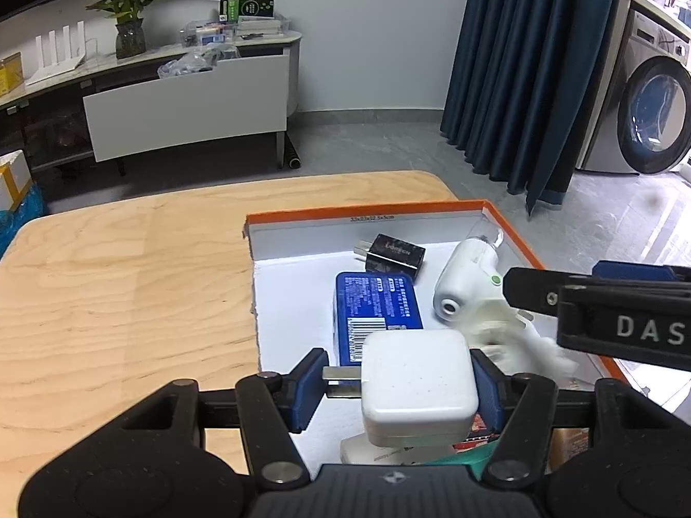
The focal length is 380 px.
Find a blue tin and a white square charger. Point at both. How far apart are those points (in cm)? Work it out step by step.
Blue tin: at (378, 311), depth ≈ 25.8 cm
White square charger: at (417, 389), depth ≈ 12.2 cm
Difference across the image ≈ 2.2 cm
Depth difference = 25.8 - 12.2 = 13.6 cm
Distance = √(difference across the image² + depth difference²) = √(2.2² + 13.6²) = 13.8 cm
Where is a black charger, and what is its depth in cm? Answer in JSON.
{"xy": [396, 253], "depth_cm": 33.0}
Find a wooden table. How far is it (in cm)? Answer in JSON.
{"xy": [121, 278], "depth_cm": 29.2}
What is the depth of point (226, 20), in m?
1.032
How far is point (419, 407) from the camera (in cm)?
11.7
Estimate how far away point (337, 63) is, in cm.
138.8
